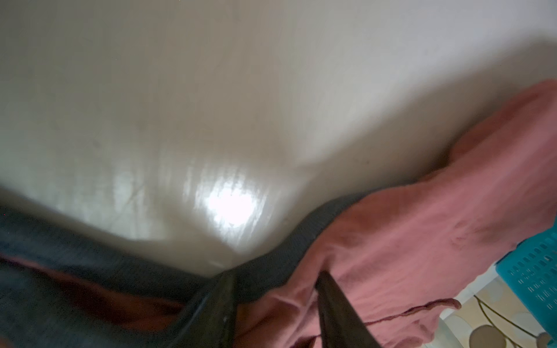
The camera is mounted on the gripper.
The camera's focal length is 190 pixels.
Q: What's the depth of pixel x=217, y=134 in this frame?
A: 6.6 cm
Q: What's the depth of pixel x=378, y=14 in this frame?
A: 6.3 cm
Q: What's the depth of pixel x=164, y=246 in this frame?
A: 8.1 cm
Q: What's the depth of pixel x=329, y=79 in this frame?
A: 6.9 cm
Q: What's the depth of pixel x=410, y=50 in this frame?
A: 7.2 cm
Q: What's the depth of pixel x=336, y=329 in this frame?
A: 6.9 cm
